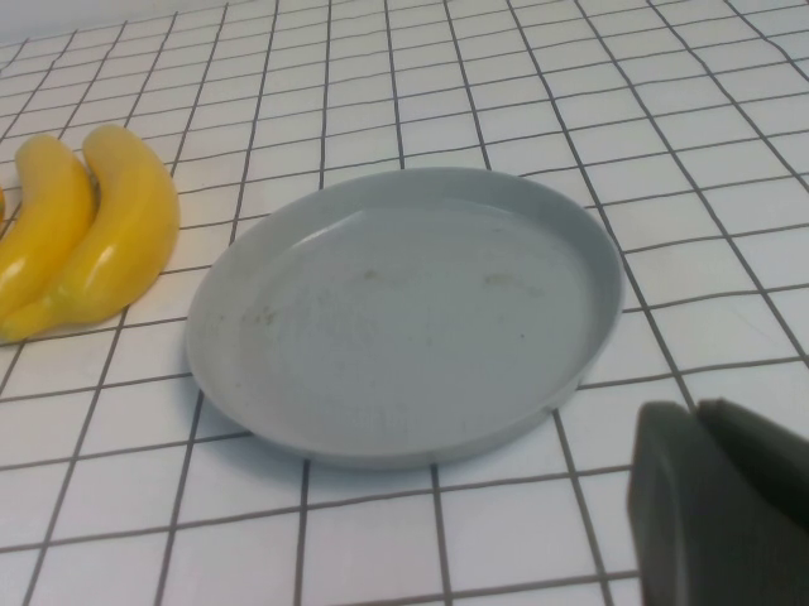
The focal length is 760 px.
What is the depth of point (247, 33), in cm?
67.1
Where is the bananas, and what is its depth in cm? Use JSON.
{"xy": [89, 227], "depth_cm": 41.6}
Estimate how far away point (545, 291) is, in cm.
34.9
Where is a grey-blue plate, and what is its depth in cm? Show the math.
Position in the image: (405, 311)
Edges: (186, 338), (622, 299)
Size in pixels = sqrt((622 - 186)^2 + (338 - 299)^2) = 438 px
Actual size: about 19.1 cm
Depth = focal length * actual size / size in pixels = 760 * 19.1 / 438 = 33.1 cm
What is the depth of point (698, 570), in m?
0.050
